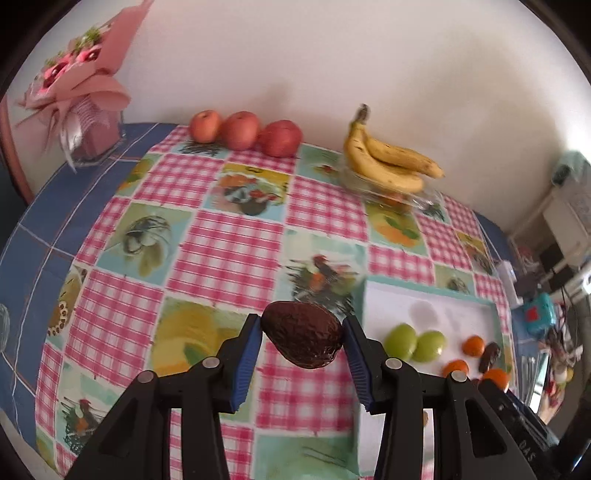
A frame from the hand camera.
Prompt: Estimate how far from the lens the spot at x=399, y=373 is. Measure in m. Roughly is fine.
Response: 0.06

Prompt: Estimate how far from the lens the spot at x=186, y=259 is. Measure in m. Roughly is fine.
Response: 0.25

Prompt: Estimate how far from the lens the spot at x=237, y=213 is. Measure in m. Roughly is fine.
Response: 0.30

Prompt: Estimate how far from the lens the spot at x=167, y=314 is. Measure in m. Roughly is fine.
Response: 0.21

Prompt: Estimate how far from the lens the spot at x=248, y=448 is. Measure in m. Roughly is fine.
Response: 0.16

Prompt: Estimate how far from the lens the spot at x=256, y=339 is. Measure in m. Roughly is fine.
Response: 0.10

